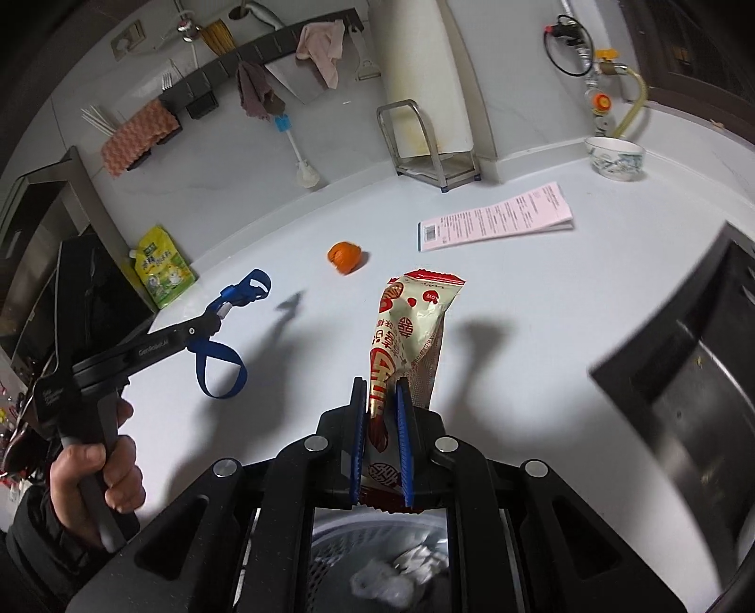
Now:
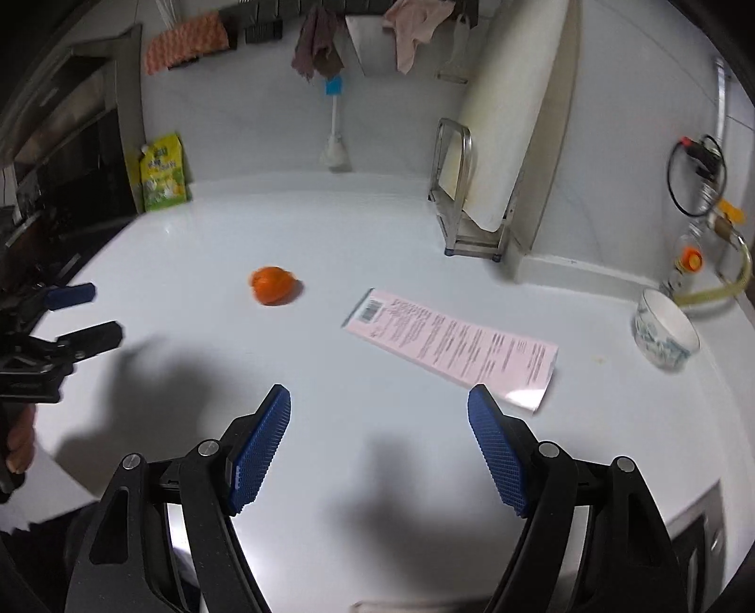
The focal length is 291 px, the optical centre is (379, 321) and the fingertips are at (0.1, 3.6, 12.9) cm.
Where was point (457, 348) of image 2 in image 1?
[500, 219]
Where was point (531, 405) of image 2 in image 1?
[568, 217]
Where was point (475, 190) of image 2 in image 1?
[440, 135]
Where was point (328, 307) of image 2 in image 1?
[397, 250]
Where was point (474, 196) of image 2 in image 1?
[442, 139]
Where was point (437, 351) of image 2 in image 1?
[491, 226]
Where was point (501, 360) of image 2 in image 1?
[531, 208]
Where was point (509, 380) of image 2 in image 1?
[545, 214]
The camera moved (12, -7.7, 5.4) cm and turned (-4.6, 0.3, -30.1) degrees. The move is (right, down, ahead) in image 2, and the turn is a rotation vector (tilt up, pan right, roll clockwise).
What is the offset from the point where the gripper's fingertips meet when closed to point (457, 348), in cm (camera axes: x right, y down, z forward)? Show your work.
Same point in image 1: (500, 219)
Lens distortion: too large to triangulate
Depth ≈ 23.6 cm
Right of the camera ≈ 6.5 cm
Down from the camera ≈ 2.2 cm
From the fingertips = (right, down, depth) - fingertips = (6.5, 2.2, 23.6) - (0.1, 3.6, 12.9) = (6.4, -1.4, 10.7) cm
Would closing now pinch that exact spot? no
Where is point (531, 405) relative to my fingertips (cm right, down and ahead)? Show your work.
Same point in image 1: (568, 217)
Lens distortion: too large to triangulate
Depth ≈ 19.0 cm
Right of the camera ≈ 11.4 cm
Down from the camera ≈ 6.2 cm
From the fingertips = (right, down, depth) - fingertips = (11.4, 6.2, 19.0) - (0.1, 3.6, 12.9) = (11.3, 2.6, 6.1) cm
Would closing now pinch that exact spot? no
